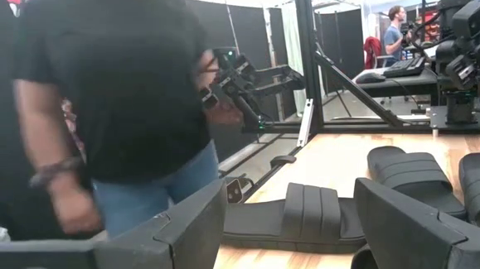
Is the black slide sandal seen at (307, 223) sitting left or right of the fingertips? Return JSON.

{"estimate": "right"}

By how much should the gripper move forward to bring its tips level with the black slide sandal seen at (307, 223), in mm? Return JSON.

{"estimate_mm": 200}

